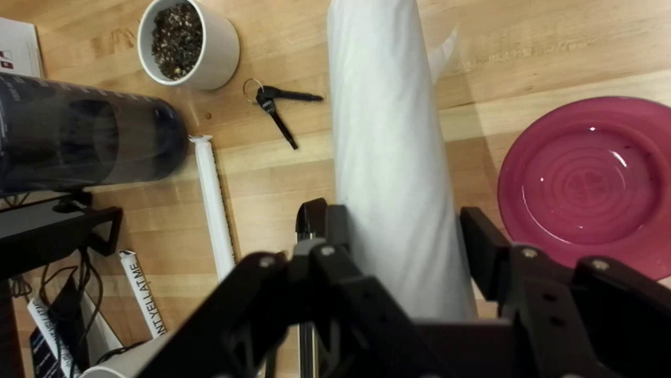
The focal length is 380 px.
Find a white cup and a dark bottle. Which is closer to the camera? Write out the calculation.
White cup: at (213, 70), depth ≈ 35.6 cm
Dark bottle: at (87, 137), depth ≈ 31.2 cm
Compare the depths: 31.2 < 35.6
Closer to the camera: dark bottle
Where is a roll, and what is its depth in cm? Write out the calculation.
Position in the image: (392, 174)
Edges: (335, 172), (444, 151)
Apparent size = √((444 − 335)² + (172 − 151)²) = 111 px
Physical size ≈ 4.7 cm
Distance from the camera = focal length × physical size / apparent size = 380 × 4.7 / 111 = 16.1 cm
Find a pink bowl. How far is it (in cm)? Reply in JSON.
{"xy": [585, 175], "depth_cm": 27.8}
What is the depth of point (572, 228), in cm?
28.4
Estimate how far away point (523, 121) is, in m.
0.297
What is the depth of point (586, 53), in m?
0.278
